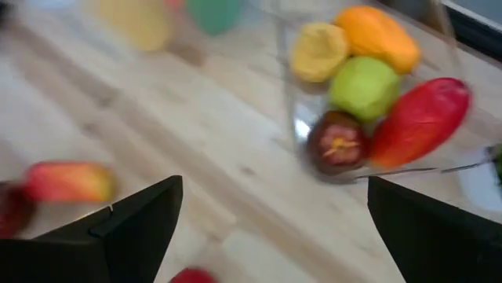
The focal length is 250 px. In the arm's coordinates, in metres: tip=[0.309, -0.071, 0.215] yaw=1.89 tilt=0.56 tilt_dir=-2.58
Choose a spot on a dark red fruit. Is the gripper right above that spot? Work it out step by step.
Dark red fruit: pixel (16, 204)
Going straight down, the gripper lands at: (284, 188)
Error right in the image ≈ -0.356 m
Error up in the image ≈ -0.026 m
Image right, in the arm's axes = (cos(yaw), sin(yaw)) = (cos(1.89), sin(1.89)) = (-0.314, 0.949)
Image up, in the arm's axes = (-sin(yaw), cos(yaw)) = (-0.949, -0.314)
Move = error right * image right + error up * image up = -0.356 * (-0.314, 0.949) + (-0.026) * (-0.949, -0.314) = (0.136, -0.330) m
Target = tip + move = (0.309, -0.071) + (0.136, -0.330) = (0.445, -0.401) m
Distance to move = sqrt(0.136^2 + (-0.330)^2) = 0.357 m
Lined up (within 0.02 m)? 0.357 >= 0.02, so no
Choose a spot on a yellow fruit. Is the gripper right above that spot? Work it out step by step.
Yellow fruit: pixel (319, 53)
Going straight down, the gripper lands at: (284, 188)
Error right in the image ≈ 0.045 m
Error up in the image ≈ 0.157 m
Image right, in the arm's axes = (cos(yaw), sin(yaw)) = (cos(1.89), sin(1.89)) = (-0.314, 0.949)
Image up, in the arm's axes = (-sin(yaw), cos(yaw)) = (-0.949, -0.314)
Move = error right * image right + error up * image up = 0.045 * (-0.314, 0.949) + 0.157 * (-0.949, -0.314) = (-0.163, -0.007) m
Target = tip + move = (0.309, -0.071) + (-0.163, -0.007) = (0.146, -0.078) m
Distance to move = sqrt((-0.163)^2 + (-0.007)^2) = 0.163 m
Lined up (within 0.02 m)? 0.163 >= 0.02, so no
